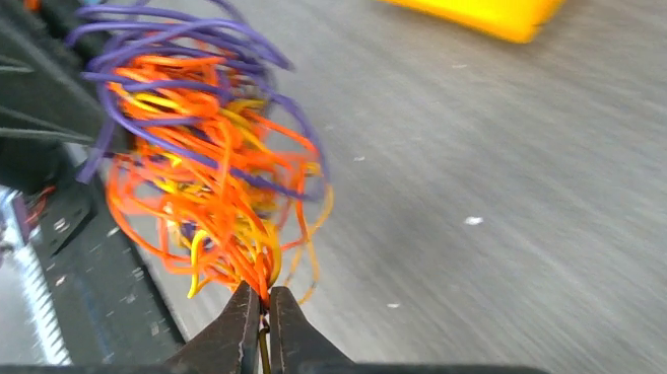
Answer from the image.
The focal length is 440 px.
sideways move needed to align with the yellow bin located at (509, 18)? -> 119 mm right
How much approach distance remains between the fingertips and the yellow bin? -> ~141 mm
